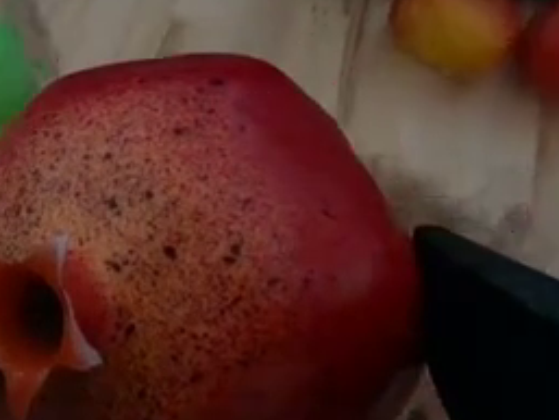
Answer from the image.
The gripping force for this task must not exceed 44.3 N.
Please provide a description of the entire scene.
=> A large, speckled red pomegranate fills much of the dimly lit view, with its open crown at the left. A black gripper finger is at the right, and part of a bright green object is visible at the left edge. Smaller rounded red and yellow objects appear at the upper right, on a pale, wood-like surface.
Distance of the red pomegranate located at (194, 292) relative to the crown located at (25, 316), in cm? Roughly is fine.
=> approximately 2 cm
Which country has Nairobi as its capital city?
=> Kenya
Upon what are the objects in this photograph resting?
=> They are resting on a pale, wood-like surface.
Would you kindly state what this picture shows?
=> The picture shows a close view of a large red pomegranate with dark speckles, with a black gripper finger beside it.
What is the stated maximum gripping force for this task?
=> 44.3 N
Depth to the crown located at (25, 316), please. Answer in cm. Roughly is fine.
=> approximately 8 cm
